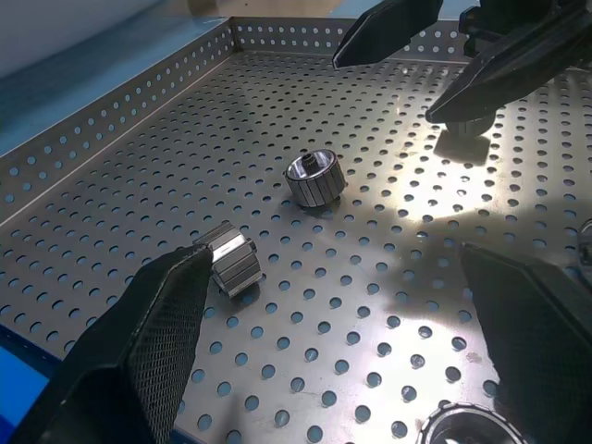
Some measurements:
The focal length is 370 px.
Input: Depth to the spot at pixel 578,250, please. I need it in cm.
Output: 18.9 centimetres
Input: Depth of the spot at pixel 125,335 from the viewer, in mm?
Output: 61 millimetres
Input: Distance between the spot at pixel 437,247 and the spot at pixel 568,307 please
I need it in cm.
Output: 14.6 centimetres
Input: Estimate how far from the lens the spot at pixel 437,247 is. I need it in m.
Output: 0.207 metres
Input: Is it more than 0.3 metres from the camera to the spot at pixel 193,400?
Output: no
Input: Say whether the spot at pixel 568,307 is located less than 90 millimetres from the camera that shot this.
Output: yes
